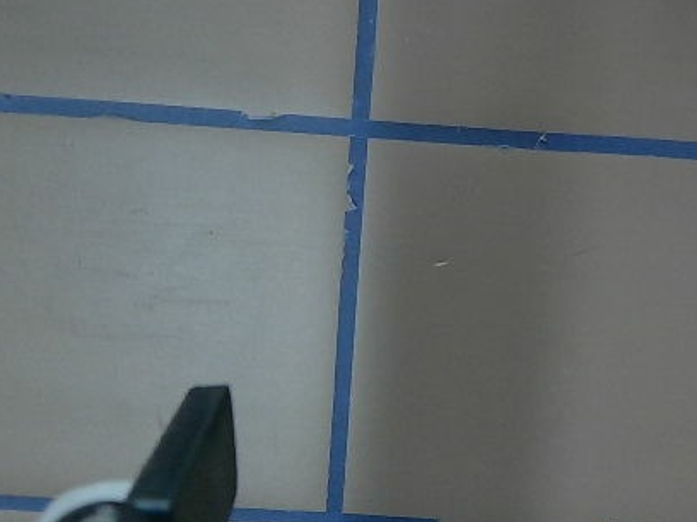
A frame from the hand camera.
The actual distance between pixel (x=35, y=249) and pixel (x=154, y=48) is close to 13.0 cm.
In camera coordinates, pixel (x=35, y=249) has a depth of 45.3 cm.
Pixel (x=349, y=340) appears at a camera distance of 45.9 cm.
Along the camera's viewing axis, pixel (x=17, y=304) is 46.2 cm out.
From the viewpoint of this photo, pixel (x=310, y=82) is 42.2 cm away.
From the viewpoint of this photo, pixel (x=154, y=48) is 42.2 cm away.
